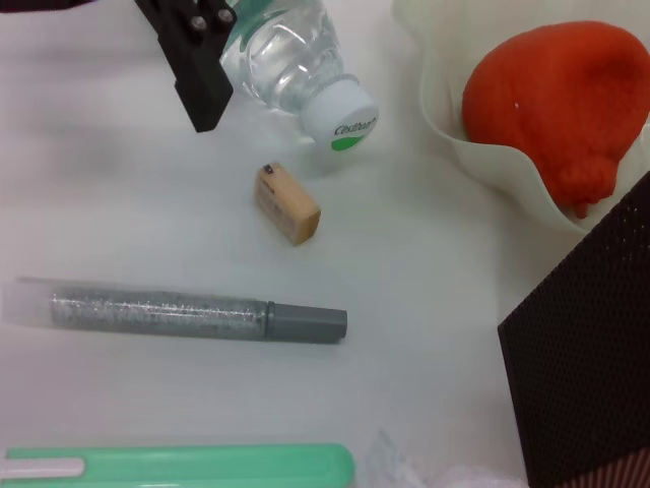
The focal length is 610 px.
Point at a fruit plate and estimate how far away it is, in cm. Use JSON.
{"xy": [457, 31], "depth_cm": 33.7}
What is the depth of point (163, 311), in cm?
23.4
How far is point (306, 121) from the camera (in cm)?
27.5
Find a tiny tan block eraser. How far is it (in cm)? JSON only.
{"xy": [280, 195], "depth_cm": 26.0}
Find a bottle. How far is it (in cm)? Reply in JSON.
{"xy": [280, 56], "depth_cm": 27.7}
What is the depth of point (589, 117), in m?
0.29
